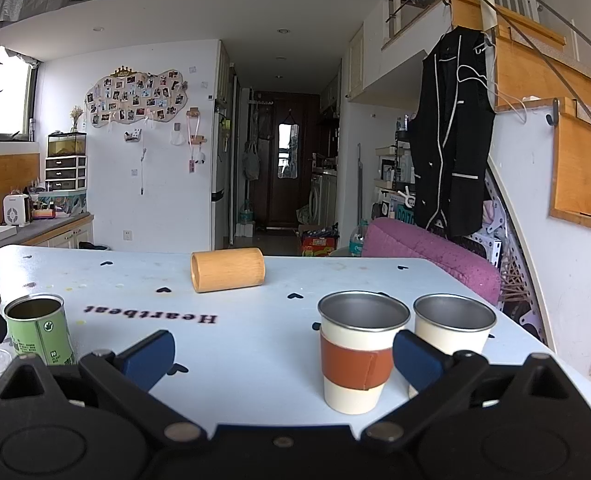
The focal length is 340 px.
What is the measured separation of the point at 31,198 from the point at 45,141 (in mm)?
619

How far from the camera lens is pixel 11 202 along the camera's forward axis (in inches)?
71.19

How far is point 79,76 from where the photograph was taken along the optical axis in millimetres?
2236

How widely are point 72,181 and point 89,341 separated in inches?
97.92

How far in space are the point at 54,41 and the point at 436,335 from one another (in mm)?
2906

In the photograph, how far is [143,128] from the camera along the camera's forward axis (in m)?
2.411

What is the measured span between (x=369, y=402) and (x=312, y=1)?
2038 mm

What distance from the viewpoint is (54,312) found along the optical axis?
28.0 centimetres

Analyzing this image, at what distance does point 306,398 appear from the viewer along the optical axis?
0.317m

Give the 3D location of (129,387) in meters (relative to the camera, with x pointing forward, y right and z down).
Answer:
(0.067, -0.038, 0.034)

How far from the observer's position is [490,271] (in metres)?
0.728

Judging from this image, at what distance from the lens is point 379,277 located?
69.1 centimetres

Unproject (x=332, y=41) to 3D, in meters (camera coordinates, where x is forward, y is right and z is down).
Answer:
(2.311, 0.293, -1.514)

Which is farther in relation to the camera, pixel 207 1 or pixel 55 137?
pixel 55 137

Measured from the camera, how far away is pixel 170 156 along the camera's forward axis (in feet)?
8.143

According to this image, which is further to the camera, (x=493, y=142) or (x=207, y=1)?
(x=207, y=1)

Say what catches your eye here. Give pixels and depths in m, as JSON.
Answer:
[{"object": "banded paper cup", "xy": [357, 354], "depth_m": 0.267}, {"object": "purple chair", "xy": [432, 252], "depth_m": 0.884}]

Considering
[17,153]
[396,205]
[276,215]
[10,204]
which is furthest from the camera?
[276,215]
